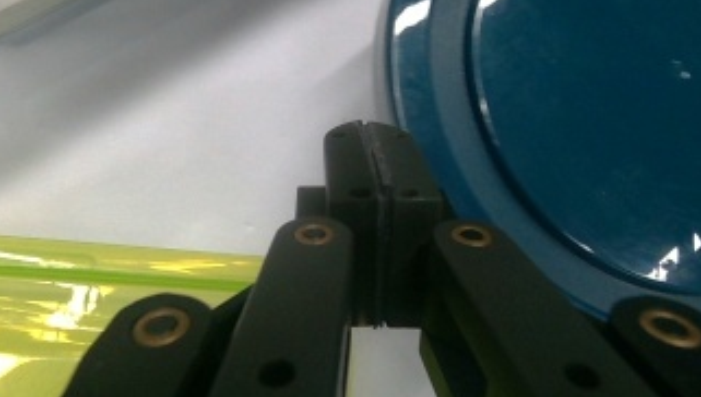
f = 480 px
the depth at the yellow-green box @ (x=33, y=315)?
About 147 mm.

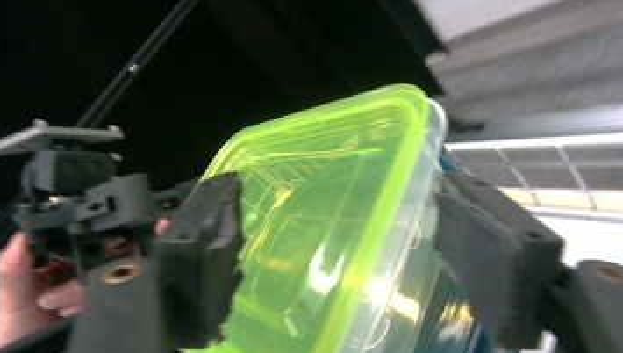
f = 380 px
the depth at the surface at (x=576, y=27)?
About 1396 mm.

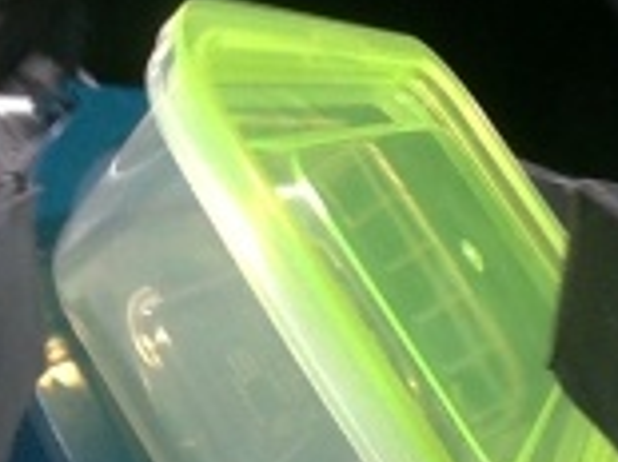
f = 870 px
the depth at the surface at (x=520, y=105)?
About 1264 mm.

